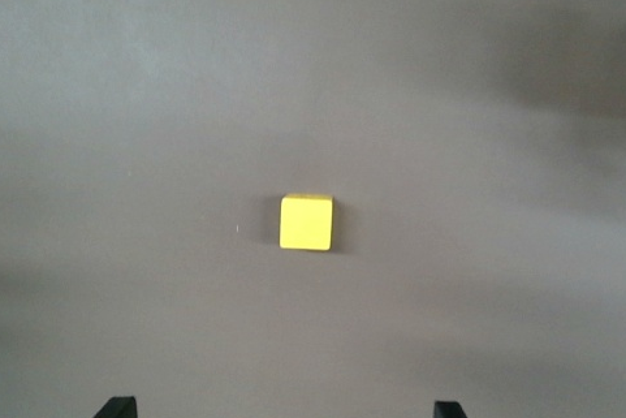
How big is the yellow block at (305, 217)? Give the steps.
Physical size ≈ 5.3 cm
Edges: (304, 249), (307, 195)
Apparent size = √((307 − 304)² + (249 − 195)²) = 54 px
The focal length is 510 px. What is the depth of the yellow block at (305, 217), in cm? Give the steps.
Distance = focal length × physical size ÷ apparent size = 510 × 5.3 ÷ 54 = 50.1 cm
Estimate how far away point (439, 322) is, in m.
0.55
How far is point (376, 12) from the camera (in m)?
0.50
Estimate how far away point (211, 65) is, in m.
0.52
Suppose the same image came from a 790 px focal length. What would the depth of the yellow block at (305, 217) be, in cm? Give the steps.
Distance = focal length × physical size ÷ apparent size = 790 × 5.3 ÷ 54 = 77.5 cm
